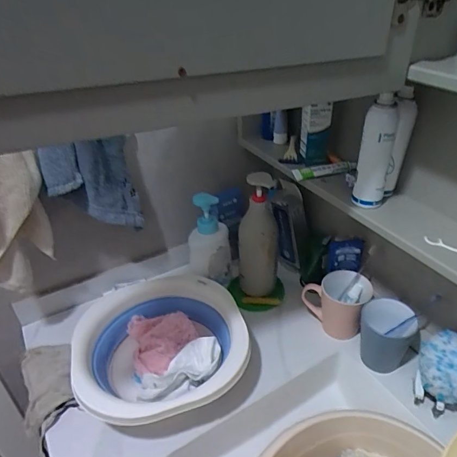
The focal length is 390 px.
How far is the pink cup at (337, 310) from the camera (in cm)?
74.6
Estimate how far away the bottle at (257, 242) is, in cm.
76.2
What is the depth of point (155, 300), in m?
0.603
